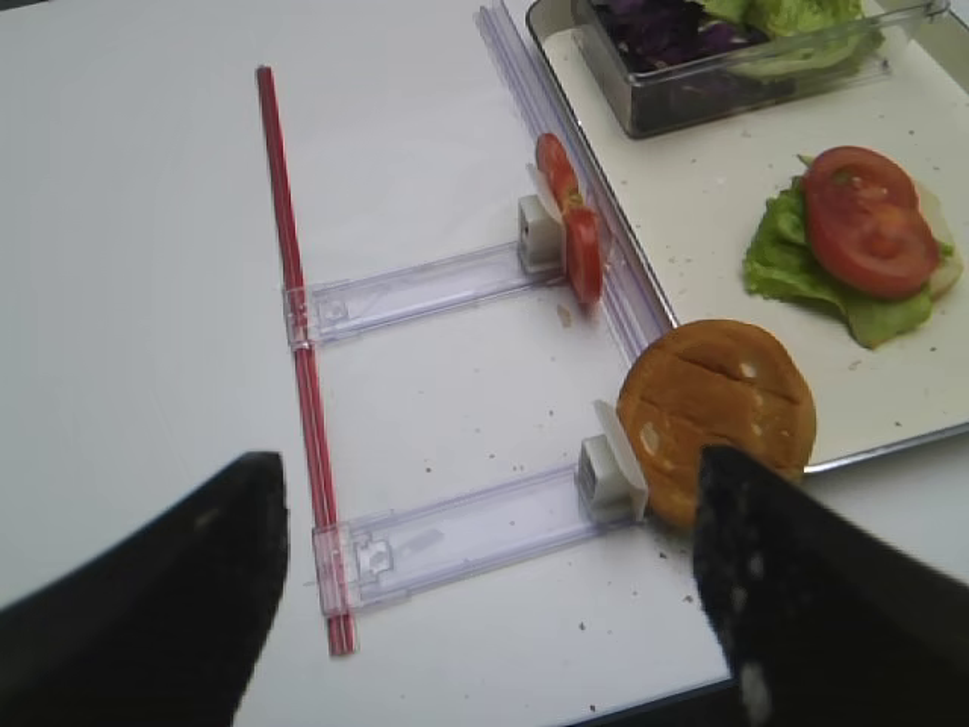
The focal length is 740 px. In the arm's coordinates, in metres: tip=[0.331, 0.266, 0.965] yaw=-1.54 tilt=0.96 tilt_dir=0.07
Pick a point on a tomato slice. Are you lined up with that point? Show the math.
Tomato slice: pixel (869, 235)
Going straight down, the gripper lands at: (510, 689)
Offset right in the image ≈ 0.179 m
Offset up in the image ≈ 0.193 m
Image right, in the arm's axes = (cos(yaw), sin(yaw)) = (cos(-1.54), sin(-1.54)) = (0.031, -1.000)
Image up, in the arm's axes = (-sin(yaw), cos(yaw)) = (1.000, 0.031)
Move = offset right × image right + offset up × image up = 0.179 × (0.031, -1.000) + 0.193 × (1.000, 0.031) = (0.199, -0.173) m
Target = tip + move = (0.331, 0.266) + (0.199, -0.173) = (0.530, 0.093) m
Distance to move = √(0.199² + (-0.173)²) = 0.264 m
Lined up (within 0.02 m)? 0.264 ≥ 0.02, so no
